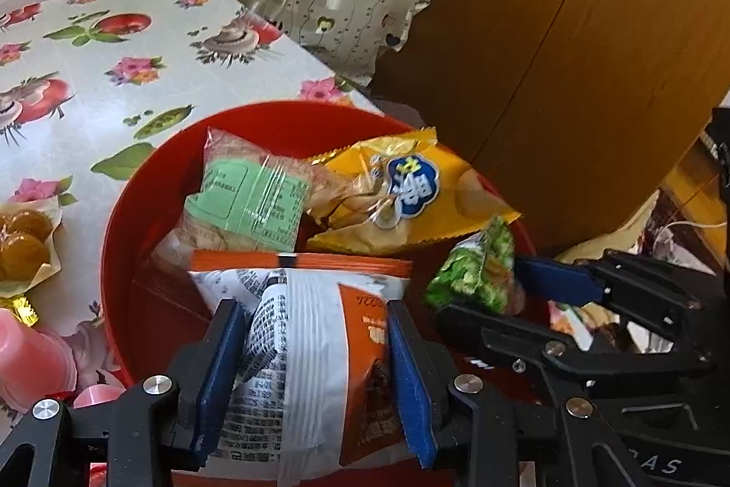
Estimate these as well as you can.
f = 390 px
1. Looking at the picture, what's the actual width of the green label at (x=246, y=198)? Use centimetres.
4.5cm
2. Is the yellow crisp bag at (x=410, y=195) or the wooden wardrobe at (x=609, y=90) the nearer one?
the yellow crisp bag
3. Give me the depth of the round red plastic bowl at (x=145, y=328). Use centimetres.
16.3cm
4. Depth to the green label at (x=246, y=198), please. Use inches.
6.3in
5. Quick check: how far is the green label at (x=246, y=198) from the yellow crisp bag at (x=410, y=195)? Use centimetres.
7.5cm
